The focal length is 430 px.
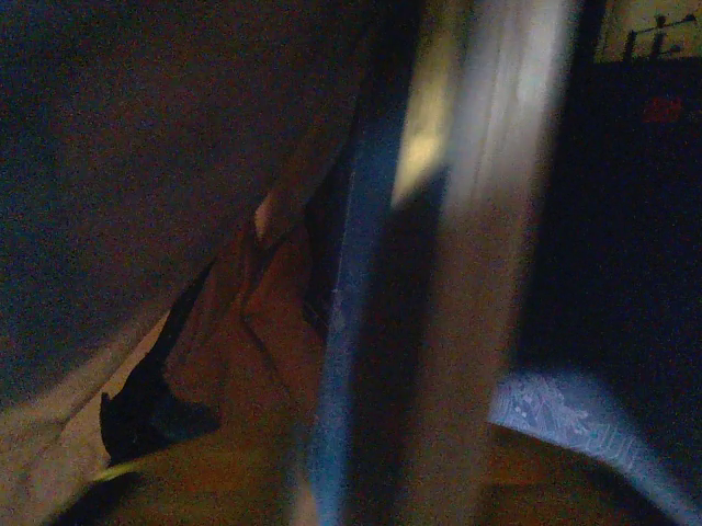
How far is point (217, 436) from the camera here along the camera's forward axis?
2.98 inches

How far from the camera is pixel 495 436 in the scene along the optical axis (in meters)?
0.07

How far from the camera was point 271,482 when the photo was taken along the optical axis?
0.07 metres

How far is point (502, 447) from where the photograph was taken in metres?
0.07

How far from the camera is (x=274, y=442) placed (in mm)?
75

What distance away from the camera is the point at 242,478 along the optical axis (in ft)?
0.21

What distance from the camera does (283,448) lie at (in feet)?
0.26

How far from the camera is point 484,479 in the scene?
0.06 meters

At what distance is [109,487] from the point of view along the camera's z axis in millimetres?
61
